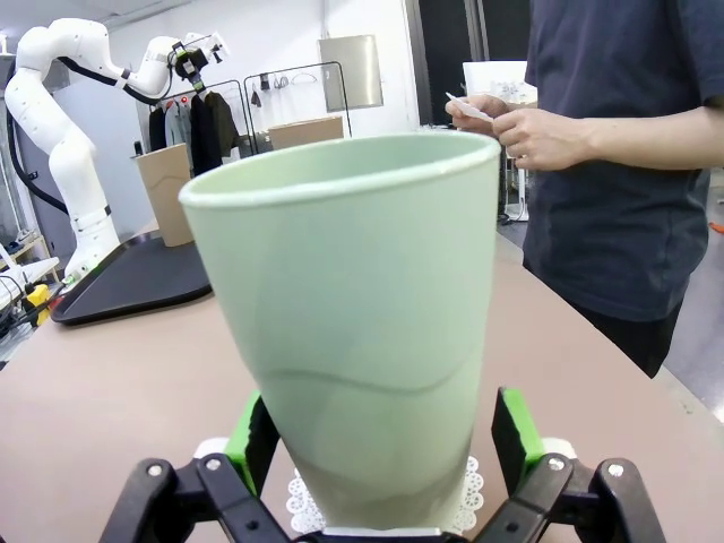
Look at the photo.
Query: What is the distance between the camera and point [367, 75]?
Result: It's 401.7 centimetres away.
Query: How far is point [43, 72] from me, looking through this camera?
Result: The camera is 70.4 centimetres from point [43, 72].
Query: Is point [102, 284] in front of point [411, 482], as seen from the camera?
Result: No
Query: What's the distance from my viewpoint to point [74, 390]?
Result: It's 28.8 centimetres away.
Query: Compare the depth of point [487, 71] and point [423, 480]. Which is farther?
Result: Point [487, 71] is further away.
